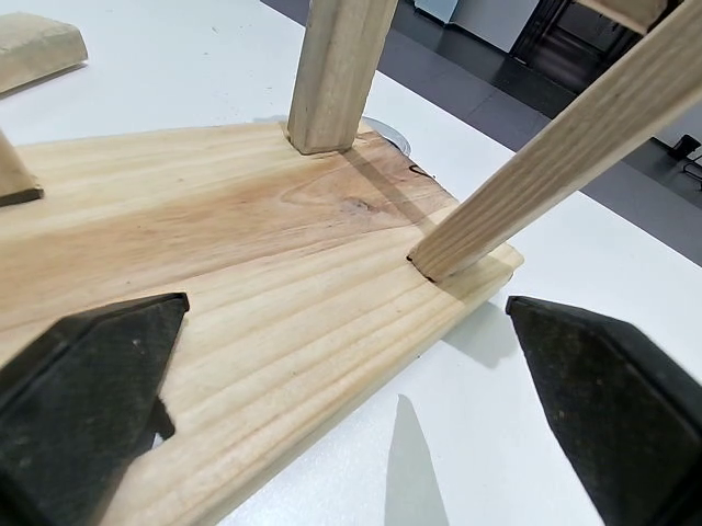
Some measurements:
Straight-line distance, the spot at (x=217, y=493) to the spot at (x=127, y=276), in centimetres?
7.0 cm
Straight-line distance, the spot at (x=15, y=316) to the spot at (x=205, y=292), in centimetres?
4.8 cm
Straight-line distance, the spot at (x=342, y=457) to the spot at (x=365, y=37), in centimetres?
17.6 cm
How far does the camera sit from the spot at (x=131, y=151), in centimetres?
14.0 cm
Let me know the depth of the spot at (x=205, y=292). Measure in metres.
0.109 m
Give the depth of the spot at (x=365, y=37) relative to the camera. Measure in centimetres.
15.3 cm
